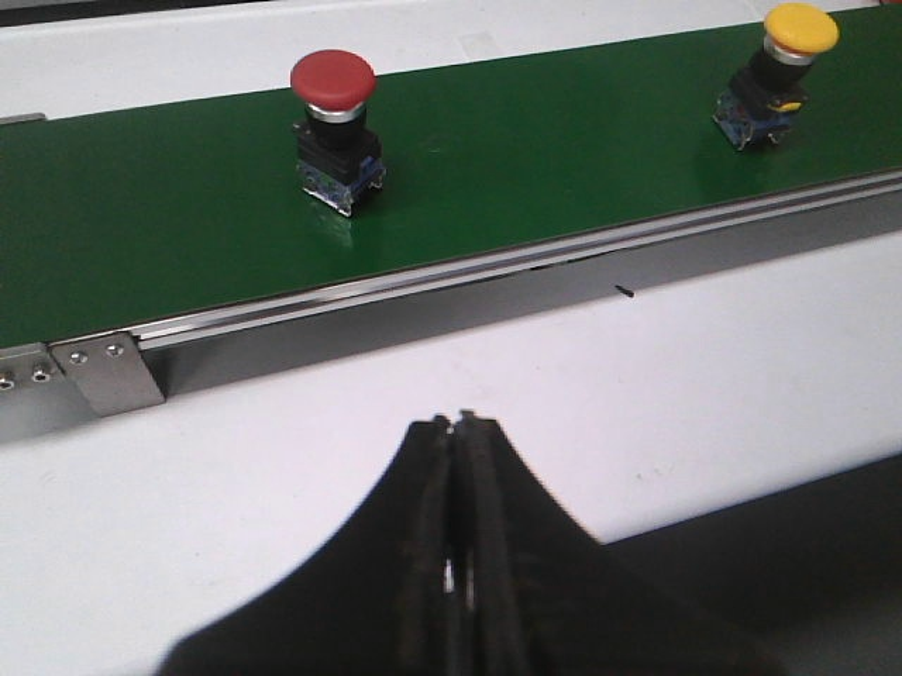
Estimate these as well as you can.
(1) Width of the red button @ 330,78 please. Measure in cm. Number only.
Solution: 3.7
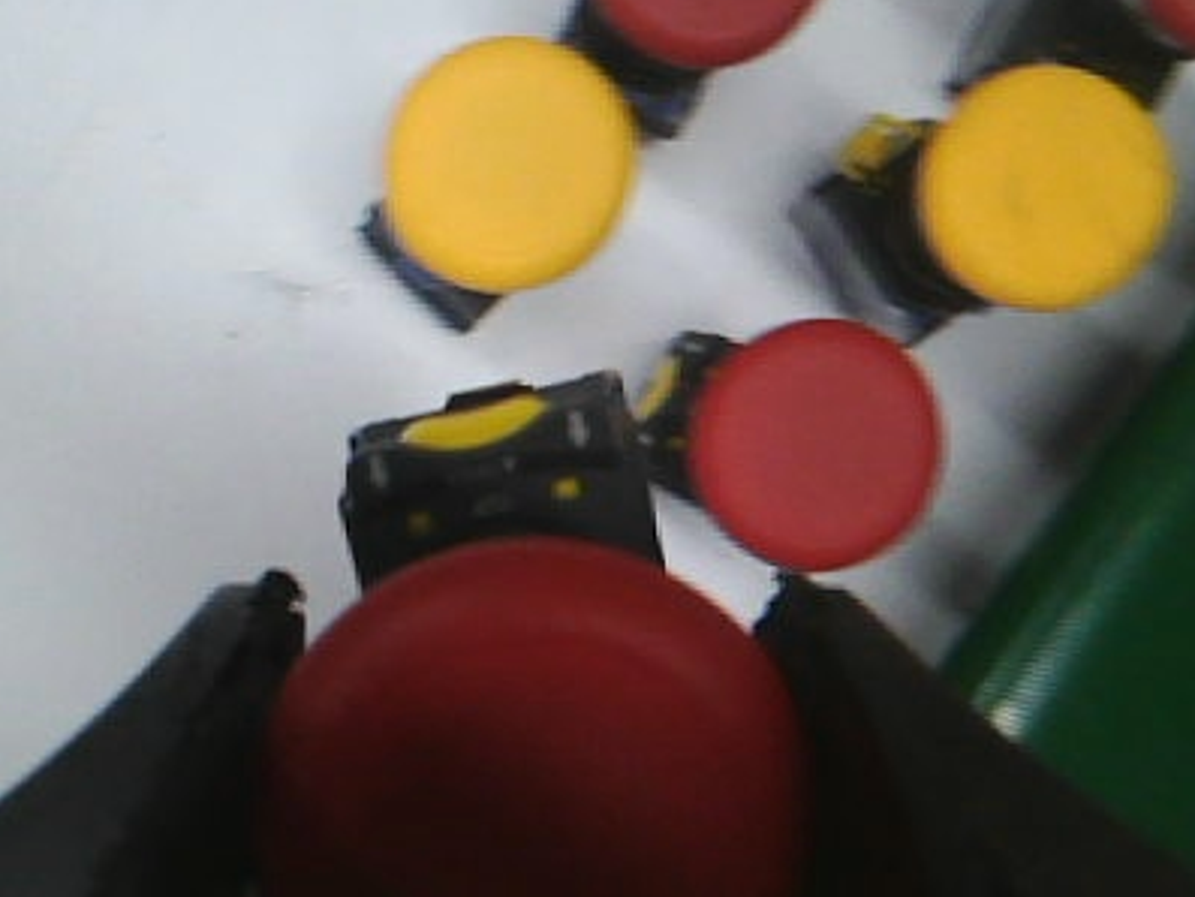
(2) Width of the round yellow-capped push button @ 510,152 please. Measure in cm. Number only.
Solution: 3.6
